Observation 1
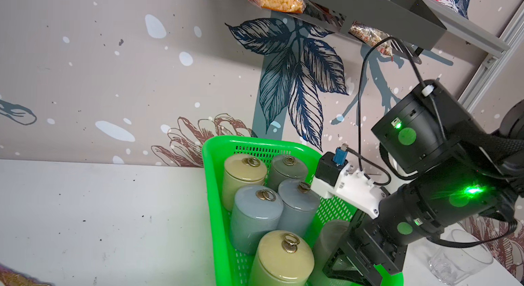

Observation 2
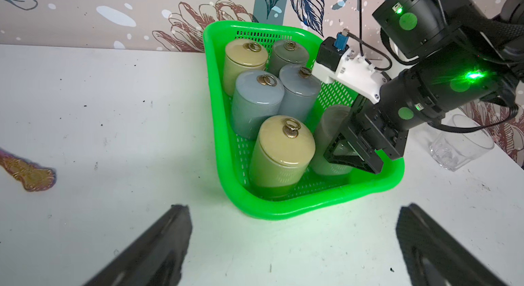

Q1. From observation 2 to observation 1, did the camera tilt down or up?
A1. Up.

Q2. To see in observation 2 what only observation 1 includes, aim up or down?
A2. Up.

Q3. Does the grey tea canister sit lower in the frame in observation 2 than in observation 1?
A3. No.

